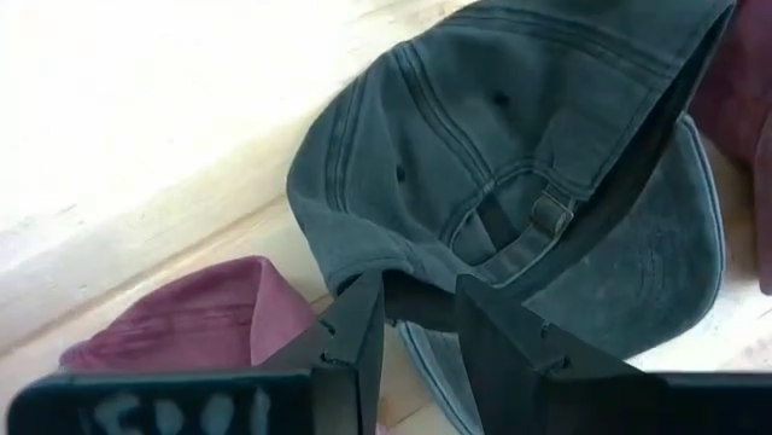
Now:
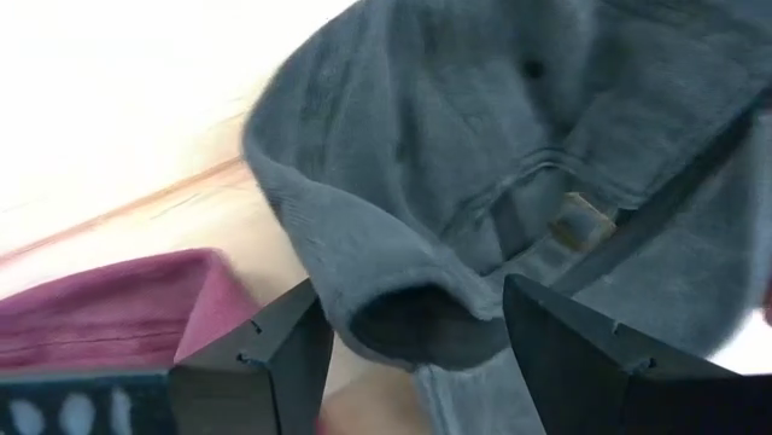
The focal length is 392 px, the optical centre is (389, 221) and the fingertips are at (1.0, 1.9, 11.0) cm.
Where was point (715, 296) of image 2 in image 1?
[687, 269]
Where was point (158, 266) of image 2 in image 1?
[232, 268]
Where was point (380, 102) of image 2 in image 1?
[380, 143]
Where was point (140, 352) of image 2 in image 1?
[230, 325]
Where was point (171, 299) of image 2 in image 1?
[243, 289]
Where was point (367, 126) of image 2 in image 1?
[373, 161]
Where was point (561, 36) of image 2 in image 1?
[517, 73]
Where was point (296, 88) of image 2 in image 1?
[321, 141]
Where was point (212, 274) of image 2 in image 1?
[265, 274]
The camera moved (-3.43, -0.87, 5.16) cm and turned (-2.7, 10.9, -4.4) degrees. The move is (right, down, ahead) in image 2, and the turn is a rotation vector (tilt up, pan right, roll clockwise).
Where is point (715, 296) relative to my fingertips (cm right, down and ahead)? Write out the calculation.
Match in image 1: (687, 269)
Lens distortion: small
Corrected for the turn = (687, 269) rotated by (2.7, -10.9, 4.4) degrees = (579, 263)
Shift in x = 579 - 715 = -136 px
Pixels from centre = 579 - 389 = 190 px
Depth = (focal length · move right - pixels from centre · move ahead) / shift = (392 · (-3.43) - 190 · 5.16) / (-136) = (-1344.56 - 980.4) / (-136) = -2324.96 / (-136) = 17.1 cm
Right of the camera ≈ 14.4 cm
Down from the camera ≈ 3.3 cm
From the fingertips = (right, down, depth) - fingertips = (14.4, 3.3, 17.1) - (1.0, 1.9, 11.0) = (13.4, 1.4, 6.1) cm
Would closing now pinch that exact spot? no
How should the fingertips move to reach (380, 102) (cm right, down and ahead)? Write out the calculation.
Match in image 1: (380, 143)
Lens distortion: small
Corrected for the turn = (380, 143) rotated by (2.7, -10.9, 4.4) degrees = (311, 118)
Shift in x = 311 - 380 = -69 px
Pixels from centre = 311 - 389 = -78 px
Depth = (focal length · move right - pixels from centre · move ahead) / shift = (392 · (-3.43) - (-78) · 5.16) / (-69) = (-1344.56 - (-402.48)) / (-69) = -942.08 / (-69) = 13.7 cm
Right of the camera = (x - centre x) · depth / focal length = (380 - 389) · 13.7 / 392 = -0.3 cm
Down from the camera = (y - centre y) · depth / focal length = (102 - 221) · 13.7 / 392 = -4.2 cm
From the fingertips = (right, down, depth) - fingertips = (-0.3, -4.2, 13.7) - (1.0, 1.9, 11.0) = (-1.3, -6.1, 2.7) cm
Would closing now pinch that exact spot? no
